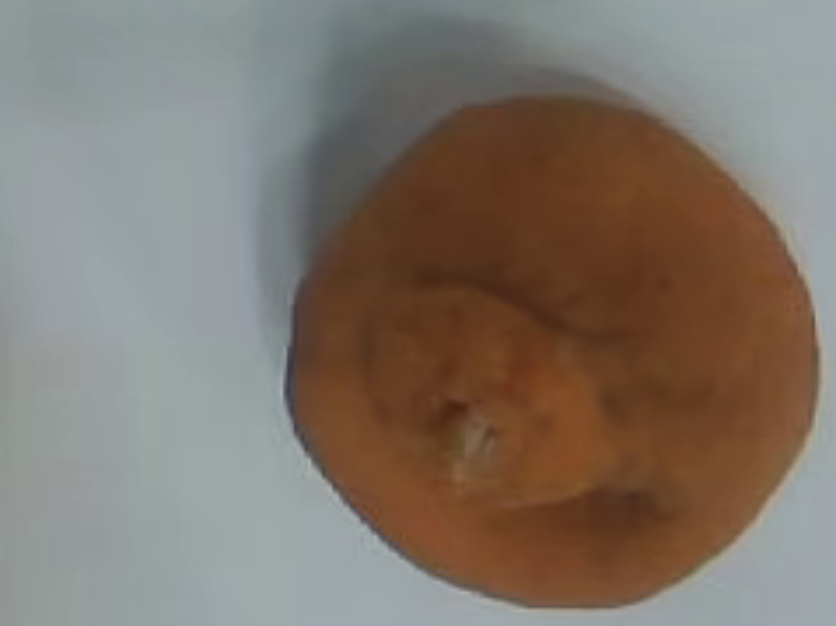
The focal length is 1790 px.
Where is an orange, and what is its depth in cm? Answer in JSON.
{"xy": [550, 347], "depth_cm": 25.8}
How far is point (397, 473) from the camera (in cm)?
27.1
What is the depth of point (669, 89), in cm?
30.4
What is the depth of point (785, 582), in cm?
30.6
